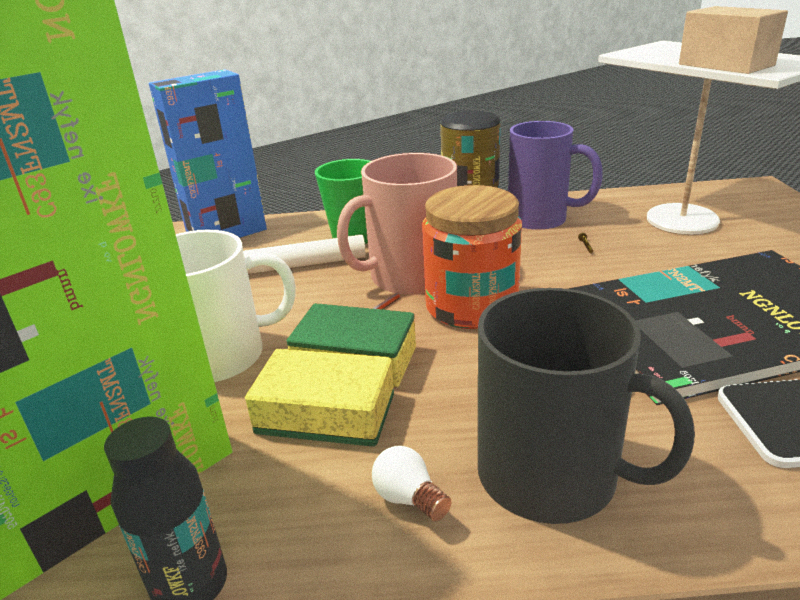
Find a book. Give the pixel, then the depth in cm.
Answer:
(714, 321), 52.4 cm

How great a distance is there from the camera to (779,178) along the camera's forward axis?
2.434 m

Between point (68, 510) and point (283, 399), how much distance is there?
0.141 metres

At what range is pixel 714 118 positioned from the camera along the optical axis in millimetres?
3160

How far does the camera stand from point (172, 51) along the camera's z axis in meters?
2.797

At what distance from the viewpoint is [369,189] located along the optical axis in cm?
58.2

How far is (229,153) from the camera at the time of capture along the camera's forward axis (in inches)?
27.79

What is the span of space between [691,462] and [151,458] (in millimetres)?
326

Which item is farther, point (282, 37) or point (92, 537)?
point (282, 37)

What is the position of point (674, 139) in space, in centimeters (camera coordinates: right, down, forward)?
(126.1, -73.8, 291.3)

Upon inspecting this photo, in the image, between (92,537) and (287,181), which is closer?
(92,537)

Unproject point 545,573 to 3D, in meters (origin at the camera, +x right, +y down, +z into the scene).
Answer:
(0.080, 0.150, 0.347)

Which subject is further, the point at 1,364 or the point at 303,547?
the point at 303,547

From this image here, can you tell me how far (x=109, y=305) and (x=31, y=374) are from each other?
0.166 feet

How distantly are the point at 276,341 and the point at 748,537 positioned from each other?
379 mm

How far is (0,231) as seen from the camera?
292mm

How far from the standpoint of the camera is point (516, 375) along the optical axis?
331mm

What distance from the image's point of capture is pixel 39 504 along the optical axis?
1.148 feet
